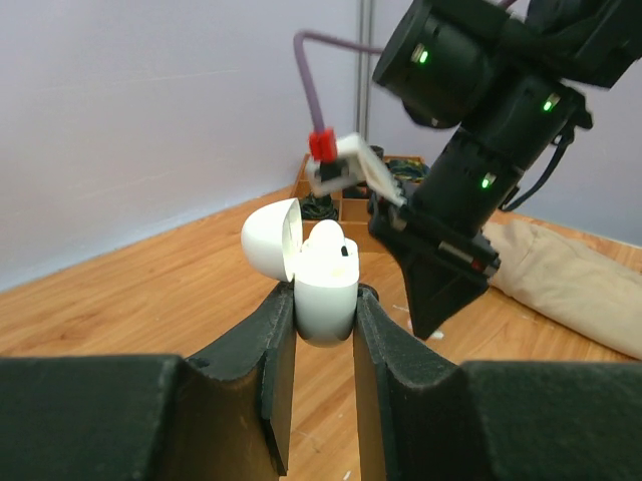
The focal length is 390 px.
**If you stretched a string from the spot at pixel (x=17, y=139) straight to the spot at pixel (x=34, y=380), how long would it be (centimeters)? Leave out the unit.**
61.7

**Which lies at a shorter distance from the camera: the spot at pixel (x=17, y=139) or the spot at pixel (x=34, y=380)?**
spot at pixel (x=34, y=380)

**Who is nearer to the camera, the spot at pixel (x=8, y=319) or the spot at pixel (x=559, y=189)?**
spot at pixel (x=8, y=319)

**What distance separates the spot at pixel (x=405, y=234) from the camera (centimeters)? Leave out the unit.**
27.4

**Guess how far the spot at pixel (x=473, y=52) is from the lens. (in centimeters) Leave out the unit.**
22.4

